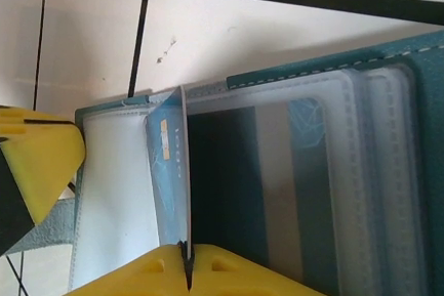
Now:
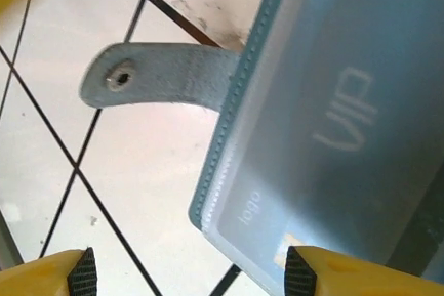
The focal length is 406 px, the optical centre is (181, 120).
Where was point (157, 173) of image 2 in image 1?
[53, 274]
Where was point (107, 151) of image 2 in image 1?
[31, 264]
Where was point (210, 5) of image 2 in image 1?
hidden
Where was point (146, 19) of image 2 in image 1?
hidden
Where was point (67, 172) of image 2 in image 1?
[17, 288]
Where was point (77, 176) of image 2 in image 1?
[21, 290]
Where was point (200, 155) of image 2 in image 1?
[67, 253]
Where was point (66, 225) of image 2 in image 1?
out of view
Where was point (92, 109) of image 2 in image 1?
hidden
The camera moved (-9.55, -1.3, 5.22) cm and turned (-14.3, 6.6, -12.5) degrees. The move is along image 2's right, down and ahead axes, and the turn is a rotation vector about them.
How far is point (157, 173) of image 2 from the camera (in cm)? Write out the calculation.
Match in image 1: (53, 274)
Lens distortion: small
With the camera's turn undone = (53, 274) rotated by (14.3, -6.6, 12.5) degrees = (-12, 136)
Disparity in x = -12 - 157 = -169 px
Pixels from centre = -12 - 181 = -193 px
Depth = (focal length * move right - pixels from centre * move ahead) / disparity = (406 * (-9.55) - (-193) * 5.22) / (-169) = (-3877.3 - (-1007.46)) / (-169) = -2869.84 / (-169) = 17.0 cm
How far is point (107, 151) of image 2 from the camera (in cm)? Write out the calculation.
Match in image 1: (31, 264)
Lens distortion: small
With the camera's turn undone = (31, 264) rotated by (14.3, -6.6, 12.5) degrees = (-34, 122)
Disparity in x = -34 - 107 = -141 px
Pixels from centre = -34 - 181 = -215 px
Depth = (focal length * move right - pixels from centre * move ahead) / disparity = (406 * (-9.55) - (-215) * 5.22) / (-141) = (-3877.3 - (-1122.3)) / (-141) = -2755 / (-141) = 19.5 cm
